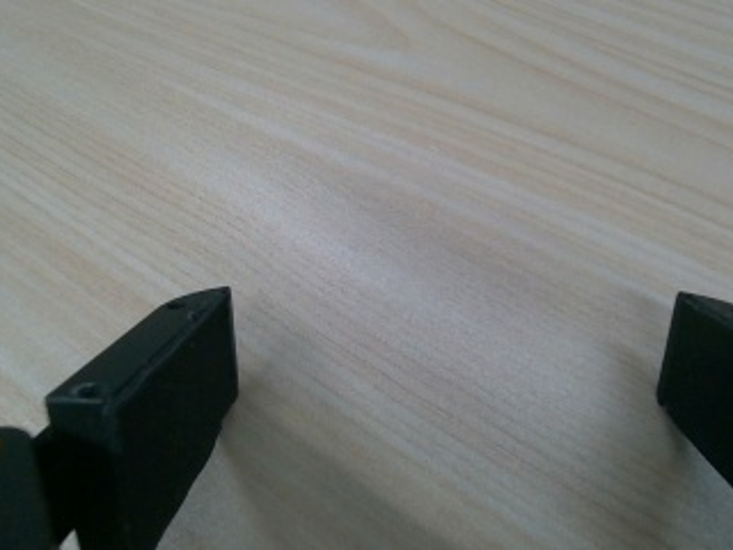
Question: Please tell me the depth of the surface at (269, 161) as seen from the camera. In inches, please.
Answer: 5

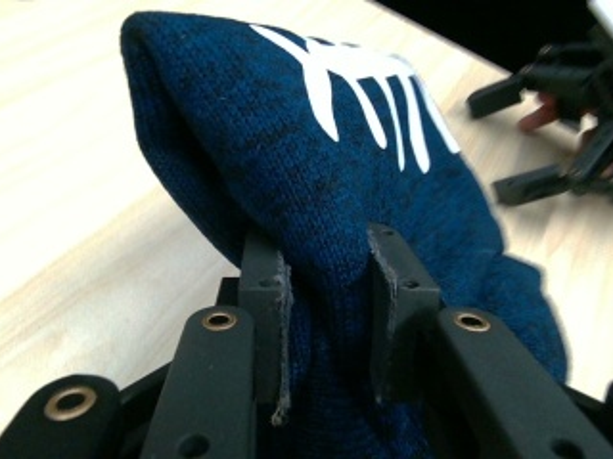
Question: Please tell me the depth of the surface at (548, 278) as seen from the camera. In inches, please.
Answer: 11

